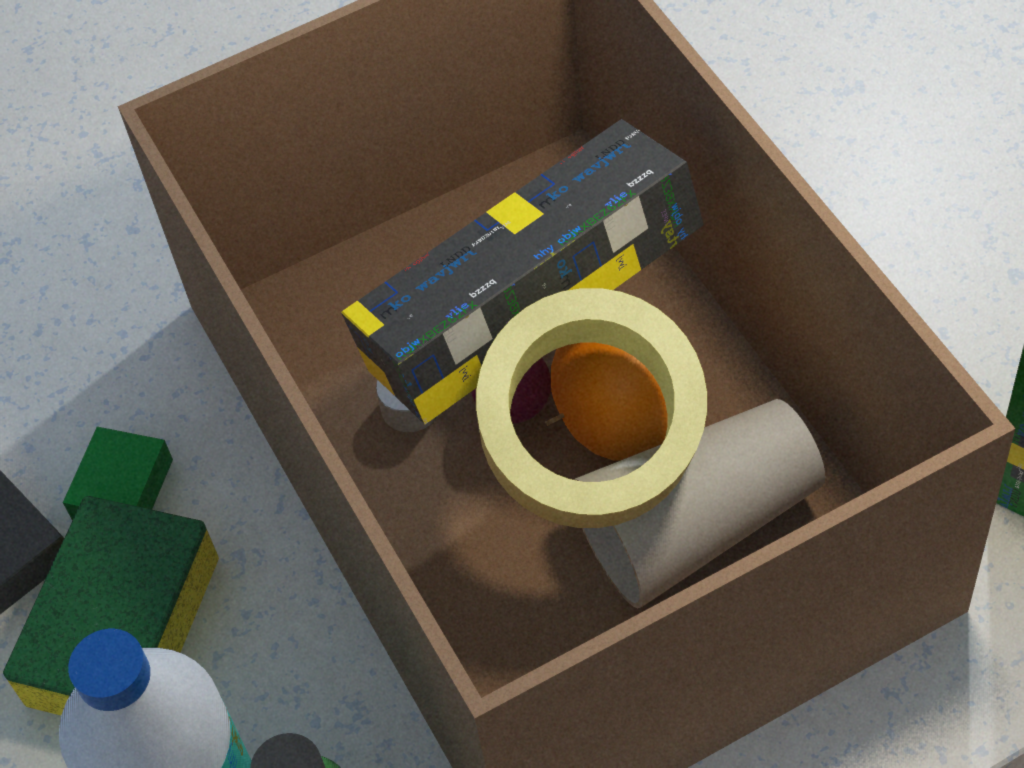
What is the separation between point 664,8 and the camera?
1.206 meters

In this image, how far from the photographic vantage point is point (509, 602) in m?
0.983

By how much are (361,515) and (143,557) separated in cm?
19.5

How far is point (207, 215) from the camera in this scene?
1.047 meters

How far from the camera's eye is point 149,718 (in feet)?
2.581

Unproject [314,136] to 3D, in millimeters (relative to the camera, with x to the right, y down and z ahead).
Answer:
(-106, -133, 1043)

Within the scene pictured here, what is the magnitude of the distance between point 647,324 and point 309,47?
0.240 meters

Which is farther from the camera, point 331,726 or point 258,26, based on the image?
point 258,26

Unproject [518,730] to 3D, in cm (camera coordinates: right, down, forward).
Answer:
(0.3, 14.2, 79.8)

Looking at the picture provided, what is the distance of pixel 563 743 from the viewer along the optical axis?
83.2 cm

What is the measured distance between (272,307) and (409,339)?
0.221m

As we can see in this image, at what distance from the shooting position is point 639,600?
37.24 inches

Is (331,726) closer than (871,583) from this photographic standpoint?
No

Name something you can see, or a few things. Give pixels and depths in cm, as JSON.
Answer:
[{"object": "block", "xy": [120, 470], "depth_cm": 102.4}, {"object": "sponge", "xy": [111, 588], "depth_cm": 96.5}]

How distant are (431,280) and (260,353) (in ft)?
0.304

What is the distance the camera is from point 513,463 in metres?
0.881

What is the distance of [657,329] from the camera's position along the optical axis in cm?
89.3

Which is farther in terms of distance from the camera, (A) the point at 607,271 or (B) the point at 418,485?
(B) the point at 418,485
